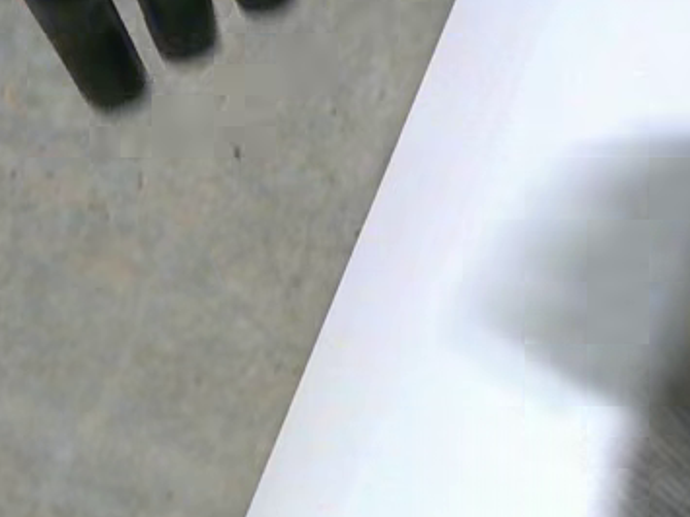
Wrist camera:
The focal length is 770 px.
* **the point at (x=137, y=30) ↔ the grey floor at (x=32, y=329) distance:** 20.4 centimetres
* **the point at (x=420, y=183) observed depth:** 45.1 centimetres
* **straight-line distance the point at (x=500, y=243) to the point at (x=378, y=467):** 11.9 centimetres
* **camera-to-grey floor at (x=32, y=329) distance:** 50.6 centimetres
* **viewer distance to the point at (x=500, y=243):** 31.5 centimetres
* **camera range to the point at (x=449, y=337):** 32.8 centimetres
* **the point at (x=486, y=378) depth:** 28.3 centimetres
